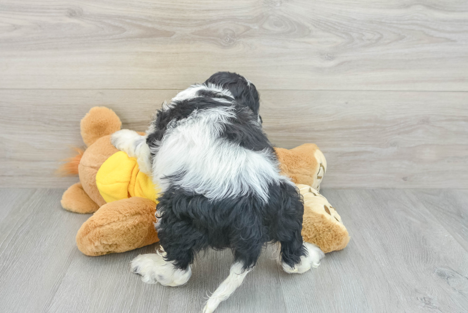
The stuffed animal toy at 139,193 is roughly 17.3cm across.
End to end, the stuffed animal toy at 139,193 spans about 35.0cm.
